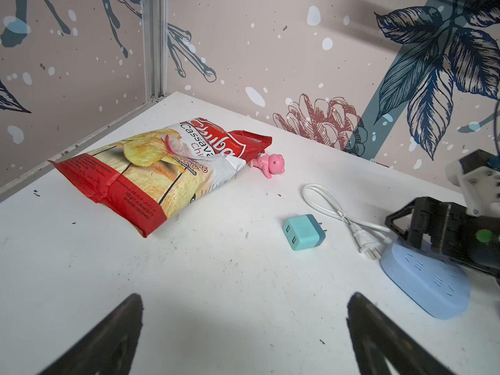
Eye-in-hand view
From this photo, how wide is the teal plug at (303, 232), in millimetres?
Probably around 52 mm.
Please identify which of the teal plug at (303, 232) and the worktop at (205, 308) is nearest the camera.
Looks like the worktop.
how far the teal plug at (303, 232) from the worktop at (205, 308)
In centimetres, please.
Roughly 15.4 cm.
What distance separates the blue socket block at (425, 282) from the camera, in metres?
0.270 m or so.
